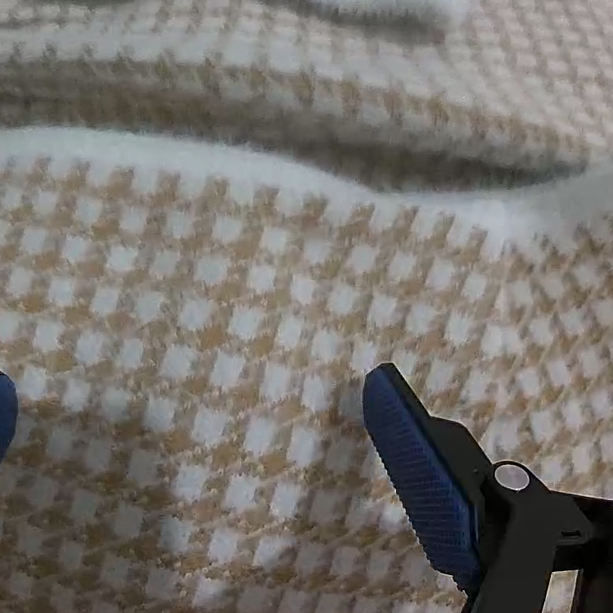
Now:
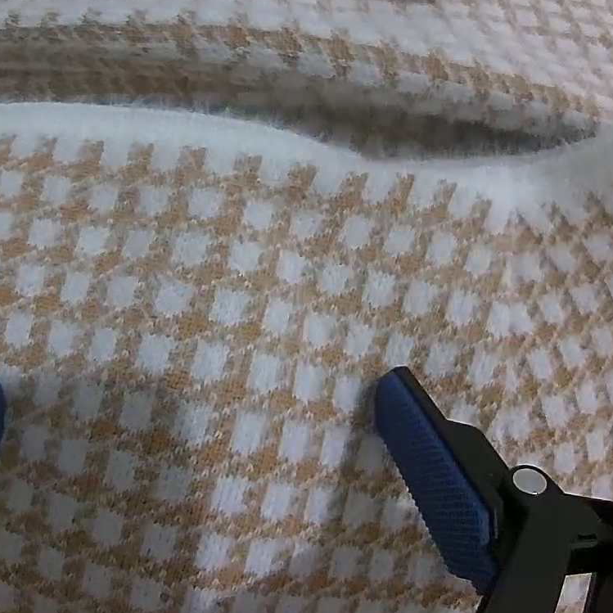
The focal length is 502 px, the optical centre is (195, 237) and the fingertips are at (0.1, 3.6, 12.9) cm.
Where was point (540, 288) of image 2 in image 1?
[530, 313]
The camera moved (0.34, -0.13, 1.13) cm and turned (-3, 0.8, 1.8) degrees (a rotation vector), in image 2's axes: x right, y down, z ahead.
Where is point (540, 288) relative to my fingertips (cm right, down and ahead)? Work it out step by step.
Match in image 1: (530, 313)
Lens distortion: significant, but it mostly cancels in the depth
Corrected for the turn = (530, 313) rotated by (3, -0.8, -1.8) degrees = (520, 275)
Parallax in x = 520 − 540 = -20 px
Pixels from centre = 520 − 195 = 325 px
Depth = (focal length × move right − pixels from centre × move ahead) ÷ parallax = (502 × 0.34 − 325 × 1.13) ÷ (-20) = (170.68 − 367.25) ÷ (-20) = -196.57 ÷ (-20) = 9.8 cm
Right of the camera ≈ 8.2 cm
Down from the camera ≈ 1.2 cm
From the fingertips = (right, down, depth) − fingertips = (8.2, 1.2, 9.8) − (0.1, 3.6, 12.9) = (8.1, -2.4, -3.1) cm
Is that point where the fingertips would close? no
